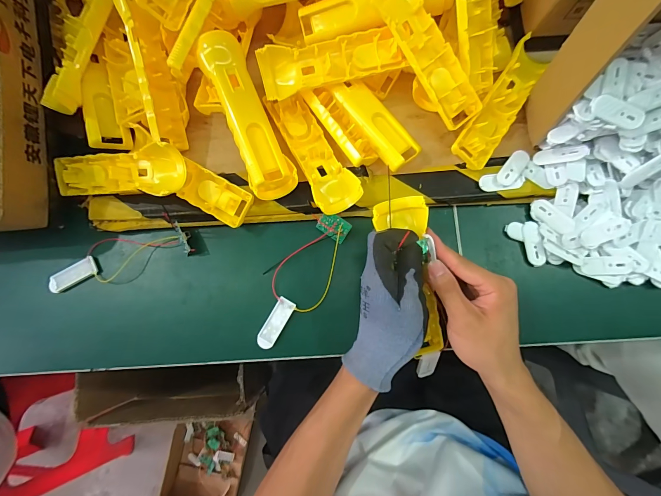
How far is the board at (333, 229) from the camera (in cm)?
35.6
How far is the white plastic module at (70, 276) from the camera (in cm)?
36.2
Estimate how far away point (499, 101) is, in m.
0.34
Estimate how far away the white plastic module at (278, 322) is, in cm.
35.0
